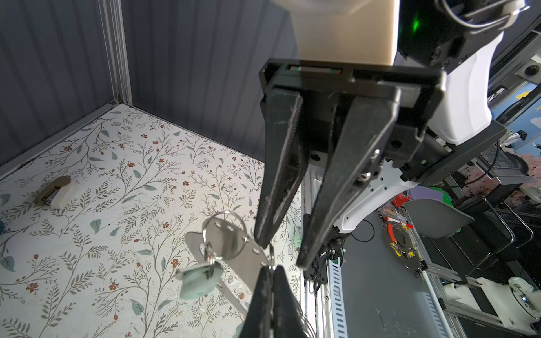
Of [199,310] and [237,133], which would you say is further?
[237,133]

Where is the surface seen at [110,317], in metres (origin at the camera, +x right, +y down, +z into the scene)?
(-0.283, 0.245, 0.334)

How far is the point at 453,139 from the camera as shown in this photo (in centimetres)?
28.6

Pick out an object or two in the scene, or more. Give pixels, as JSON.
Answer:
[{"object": "keyring", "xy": [225, 238]}, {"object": "pale mint tag", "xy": [199, 282]}]

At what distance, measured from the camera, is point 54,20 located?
42.8cm

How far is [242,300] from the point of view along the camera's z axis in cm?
43.0

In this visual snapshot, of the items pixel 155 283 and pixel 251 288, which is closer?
pixel 251 288

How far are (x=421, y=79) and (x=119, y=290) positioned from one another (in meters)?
0.519

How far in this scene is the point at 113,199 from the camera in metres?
0.457

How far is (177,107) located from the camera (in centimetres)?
70.8

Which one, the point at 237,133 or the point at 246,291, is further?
the point at 237,133

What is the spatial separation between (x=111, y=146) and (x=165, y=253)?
345 millimetres

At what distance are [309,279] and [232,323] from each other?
22.5 cm

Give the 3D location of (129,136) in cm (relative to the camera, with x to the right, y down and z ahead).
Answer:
(-43.7, -9.4, 58.6)

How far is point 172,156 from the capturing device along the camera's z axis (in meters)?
0.602

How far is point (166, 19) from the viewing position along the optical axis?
0.535 meters

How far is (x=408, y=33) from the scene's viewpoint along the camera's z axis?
0.520 ft

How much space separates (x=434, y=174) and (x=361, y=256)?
0.417 metres
